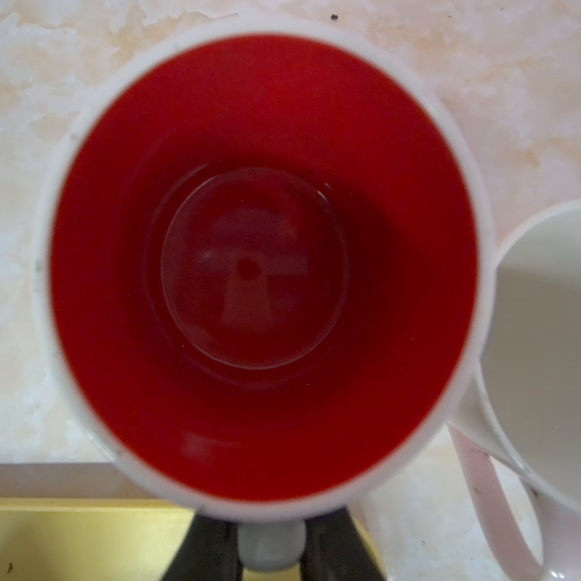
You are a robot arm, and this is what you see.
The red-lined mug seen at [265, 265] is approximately 3.3 inches in width.
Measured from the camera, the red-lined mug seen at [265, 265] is 5.2 inches away.
